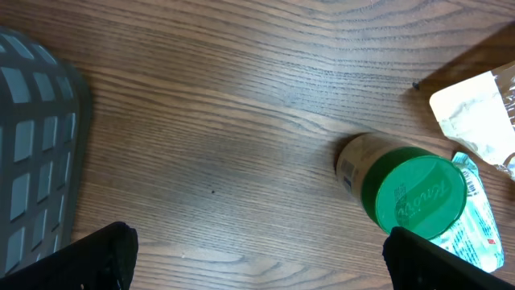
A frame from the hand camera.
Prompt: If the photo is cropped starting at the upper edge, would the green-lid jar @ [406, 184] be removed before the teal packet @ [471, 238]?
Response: yes

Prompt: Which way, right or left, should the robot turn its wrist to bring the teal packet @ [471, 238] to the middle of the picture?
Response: right

